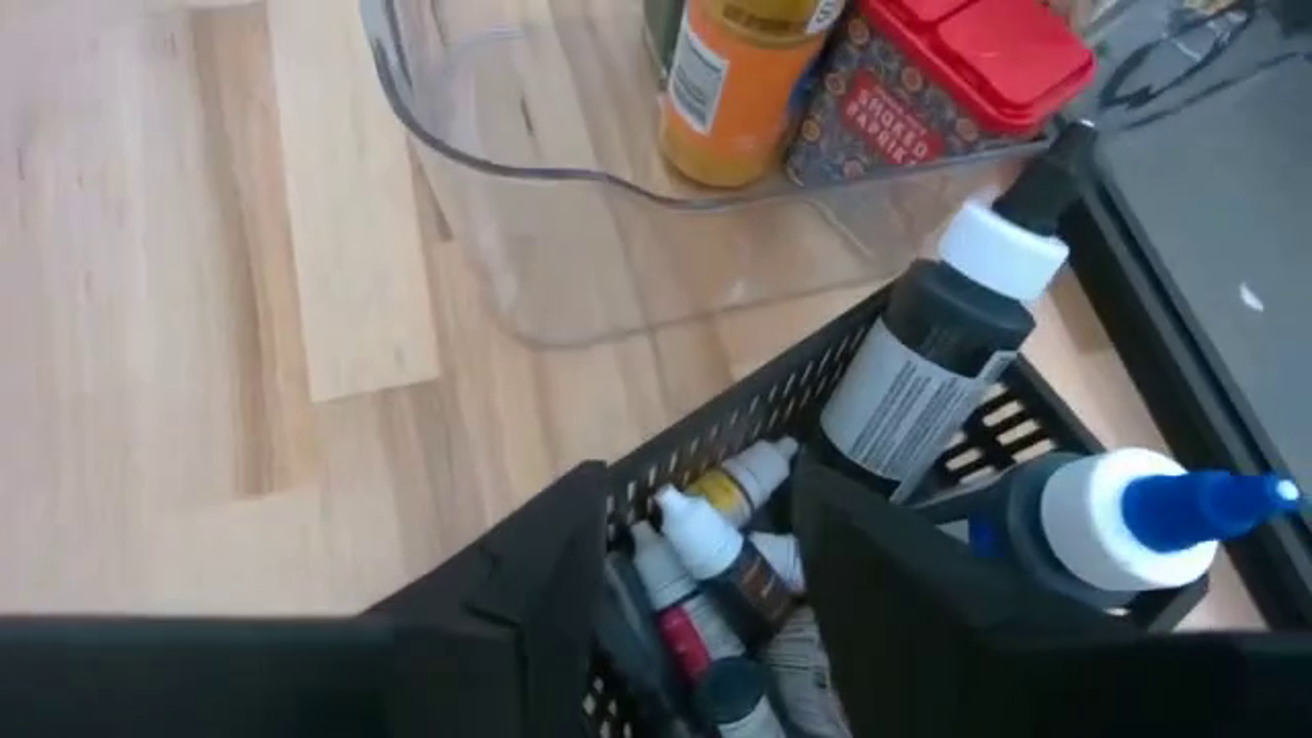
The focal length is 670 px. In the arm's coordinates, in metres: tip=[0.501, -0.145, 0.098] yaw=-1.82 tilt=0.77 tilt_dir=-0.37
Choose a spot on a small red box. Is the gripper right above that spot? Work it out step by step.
Small red box: pixel (950, 74)
Spot straight below the gripper: (656, 553)
Offset right in the picture ≈ 0.077 m
Offset up in the picture ≈ 0.124 m
Picture right, in the arm's axes = (cos(yaw), sin(yaw)) = (cos(-1.82), sin(-1.82)) = (-0.247, -0.969)
Picture up, in the arm's axes = (-sin(yaw), cos(yaw)) = (0.969, -0.247)
Move = offset right × picture right + offset up × picture up = 0.077 × (-0.247, -0.969) + 0.124 × (0.969, -0.247) = (0.101, -0.105) m
Target = tip + move = (0.501, -0.145) + (0.101, -0.105) = (0.602, -0.250) m
Length of the move = √(0.101² + (-0.105)²) = 0.146 m
Lined up (within 0.02 m)? 0.146 ≥ 0.02, so no
